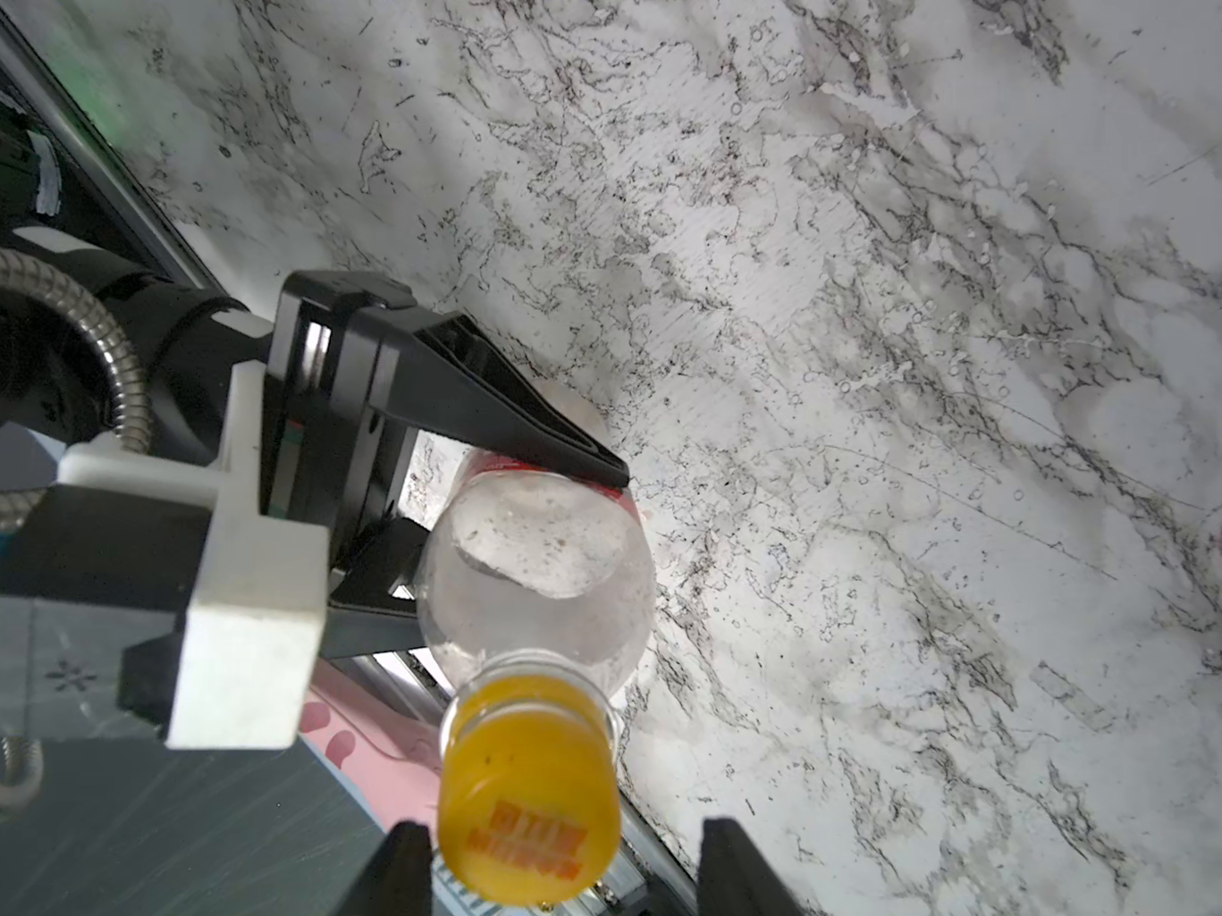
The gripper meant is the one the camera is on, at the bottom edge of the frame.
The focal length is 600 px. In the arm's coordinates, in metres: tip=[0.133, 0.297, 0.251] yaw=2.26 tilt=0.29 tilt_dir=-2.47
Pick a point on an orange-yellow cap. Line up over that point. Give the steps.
Orange-yellow cap: at (526, 768)
Going straight down, the gripper lands at: (577, 862)
Offset right in the picture ≈ -0.007 m
Offset up in the picture ≈ 0.018 m
Picture right, in the arm's axes = (cos(yaw), sin(yaw)) = (cos(2.26), sin(2.26)) = (-0.636, 0.772)
Picture up, in the arm's axes = (-sin(yaw), cos(yaw)) = (-0.772, -0.636)
Move = offset right × picture right + offset up × picture up = -0.007 × (-0.636, 0.772) + 0.018 × (-0.772, -0.636) = (-0.009, -0.017) m
New position = tip + move = (0.133, 0.297) + (-0.009, -0.017) = (0.124, 0.280) m
Distance to move = √((-0.009)² + (-0.017)²) = 0.019 m
Lined up to begin with (within 0.02 m)? 0.019 < 0.02, so yes
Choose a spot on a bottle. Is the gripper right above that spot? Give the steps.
Bottle: at (533, 836)
Going straight down, the gripper lands at: (577, 862)
Offset right in the picture ≈ -0.007 m
Offset up in the picture ≈ 0.009 m
Picture right, in the arm's axes = (cos(yaw), sin(yaw)) = (cos(2.26), sin(2.26)) = (-0.636, 0.772)
Picture up, in the arm's axes = (-sin(yaw), cos(yaw)) = (-0.772, -0.636)
Move = offset right × picture right + offset up × picture up = -0.007 × (-0.636, 0.772) + 0.009 × (-0.772, -0.636) = (-0.002, -0.011) m
New position = tip + move = (0.133, 0.297) + (-0.002, -0.011) = (0.131, 0.286) m
Distance to move = √((-0.002)² + (-0.011)²) = 0.011 m
Lined up (within 0.02 m)? 0.011 < 0.02, so yes
